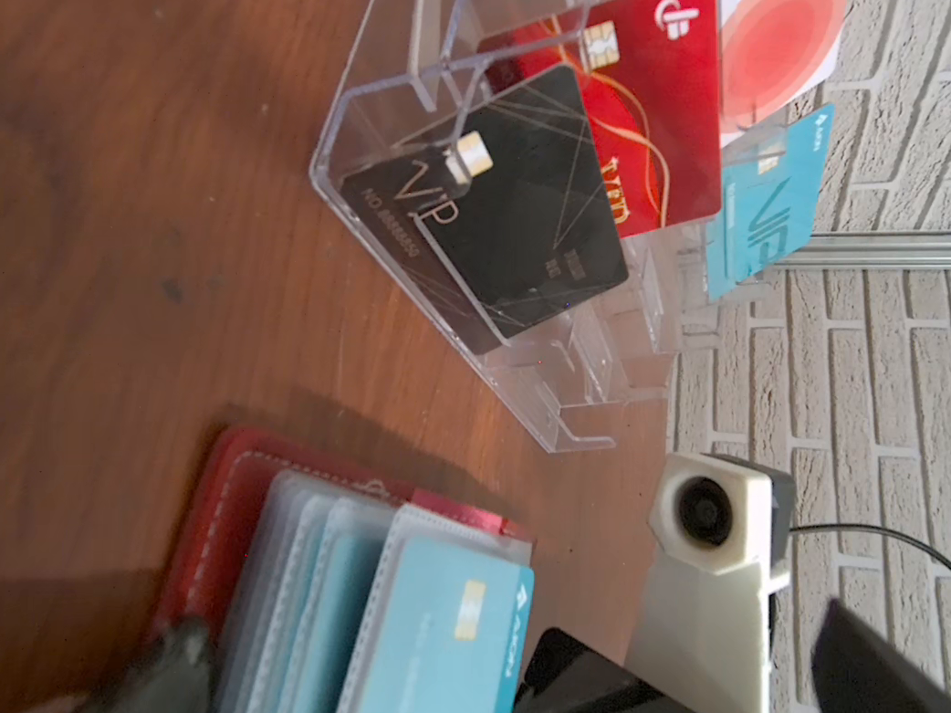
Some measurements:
**Which lies nearer to the arm's fingertips, the red card at column 643, row 57 or the black VIP card at column 522, row 228?**
the black VIP card

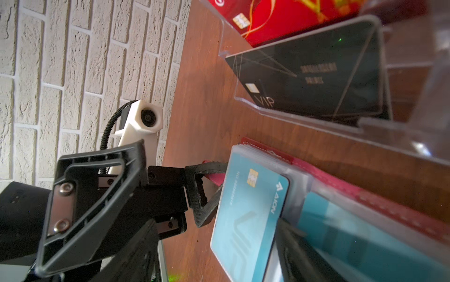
**Which lies nearer to the arm's fingertips, the black VIP card at column 314, row 74 or the teal credit card at column 255, row 187?**
the teal credit card

